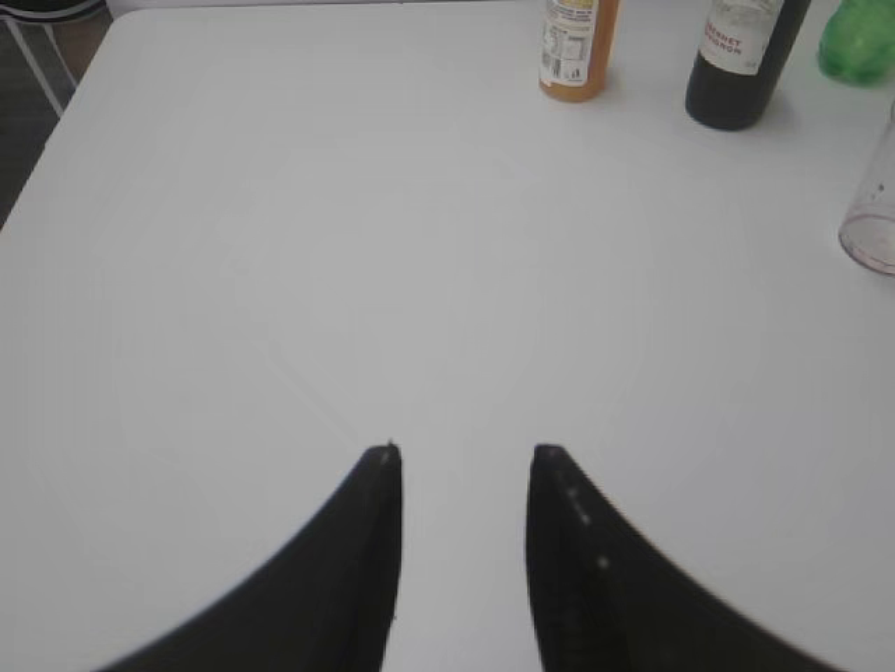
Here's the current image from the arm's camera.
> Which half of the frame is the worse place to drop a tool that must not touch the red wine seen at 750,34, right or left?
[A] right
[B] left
A
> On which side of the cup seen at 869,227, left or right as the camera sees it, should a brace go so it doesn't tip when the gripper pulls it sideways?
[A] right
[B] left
B
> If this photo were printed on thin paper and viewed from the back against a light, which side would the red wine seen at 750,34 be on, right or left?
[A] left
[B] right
A
